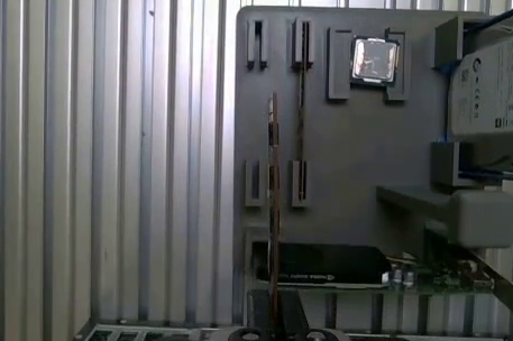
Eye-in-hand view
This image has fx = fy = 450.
Side to side, the width of the small square silver processor chip is about 35mm.
Looking through the camera, the grey parts tray is about 358mm away.
In this image, the depth of the small square silver processor chip is roughly 343mm.
